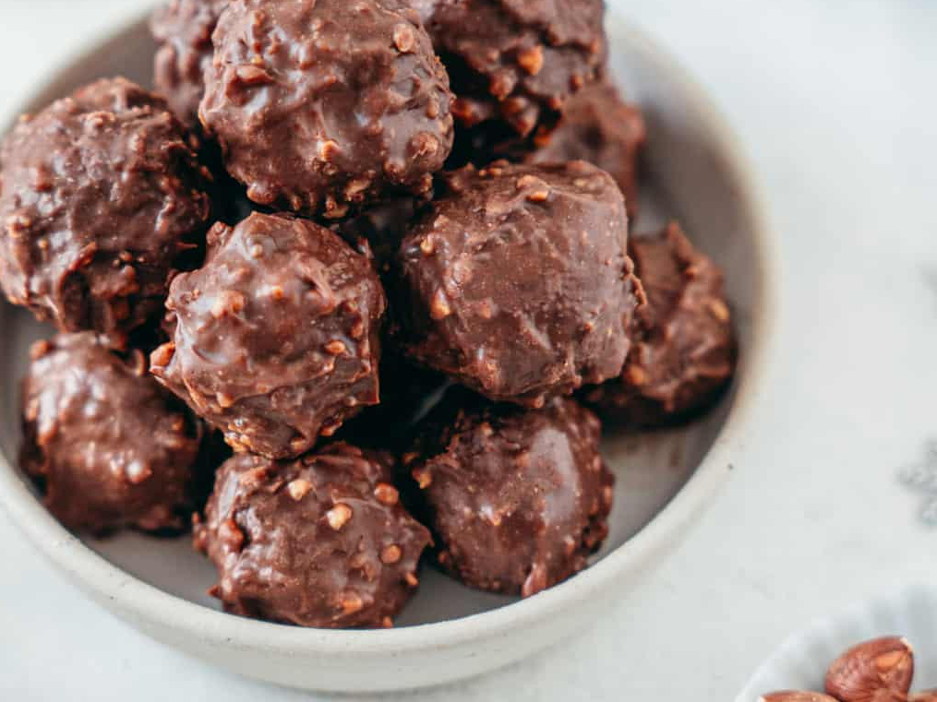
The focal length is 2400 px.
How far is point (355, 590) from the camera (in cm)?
39.1
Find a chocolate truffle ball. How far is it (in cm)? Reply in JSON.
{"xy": [97, 208], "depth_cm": 39.3}
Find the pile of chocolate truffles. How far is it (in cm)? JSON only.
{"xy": [356, 271], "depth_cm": 38.1}
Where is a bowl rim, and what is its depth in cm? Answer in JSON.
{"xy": [390, 638], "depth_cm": 38.7}
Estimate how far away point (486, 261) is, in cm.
38.2
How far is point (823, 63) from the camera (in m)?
0.518
